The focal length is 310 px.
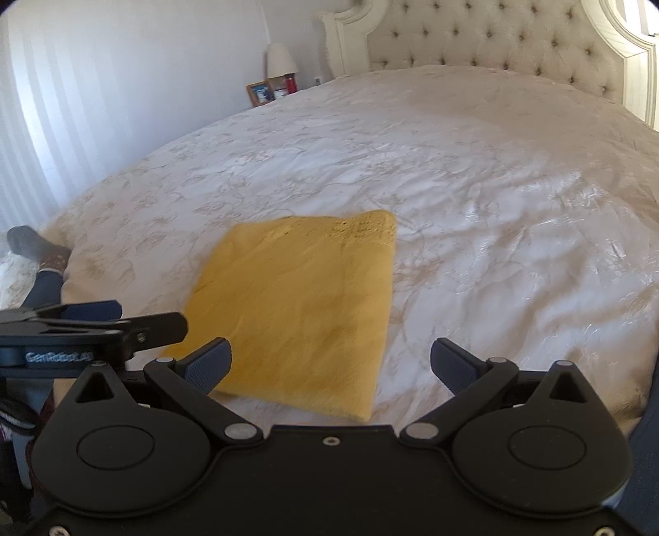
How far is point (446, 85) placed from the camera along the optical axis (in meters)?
0.945

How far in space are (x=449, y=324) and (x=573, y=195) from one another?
0.367 metres

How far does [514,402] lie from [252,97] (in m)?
2.118

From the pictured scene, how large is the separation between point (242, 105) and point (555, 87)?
176.8 centimetres

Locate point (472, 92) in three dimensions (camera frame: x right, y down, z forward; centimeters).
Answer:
(49.4, -63.9, 87.8)

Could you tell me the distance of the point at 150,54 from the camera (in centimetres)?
113.4

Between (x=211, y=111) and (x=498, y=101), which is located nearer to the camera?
(x=498, y=101)

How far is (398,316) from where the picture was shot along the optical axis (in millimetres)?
276

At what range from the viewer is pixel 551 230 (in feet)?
1.088

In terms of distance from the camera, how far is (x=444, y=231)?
1.192 ft

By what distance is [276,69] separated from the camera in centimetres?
158.9

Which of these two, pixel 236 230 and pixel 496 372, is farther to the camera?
pixel 236 230

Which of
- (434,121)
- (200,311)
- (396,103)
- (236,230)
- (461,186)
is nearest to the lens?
(200,311)

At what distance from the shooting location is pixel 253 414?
8.63 inches

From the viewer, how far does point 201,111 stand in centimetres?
153.8

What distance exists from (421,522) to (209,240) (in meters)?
0.460

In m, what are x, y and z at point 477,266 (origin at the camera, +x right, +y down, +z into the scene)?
(0.158, -0.006, 0.310)

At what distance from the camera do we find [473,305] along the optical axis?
0.895 feet

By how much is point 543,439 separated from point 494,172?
0.539 meters

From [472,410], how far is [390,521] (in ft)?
0.121

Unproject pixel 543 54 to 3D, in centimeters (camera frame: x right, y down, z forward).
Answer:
(90.6, -93.8, 83.2)

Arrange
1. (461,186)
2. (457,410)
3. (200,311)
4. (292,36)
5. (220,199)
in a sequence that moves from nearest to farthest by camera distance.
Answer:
(457,410) → (200,311) → (461,186) → (220,199) → (292,36)
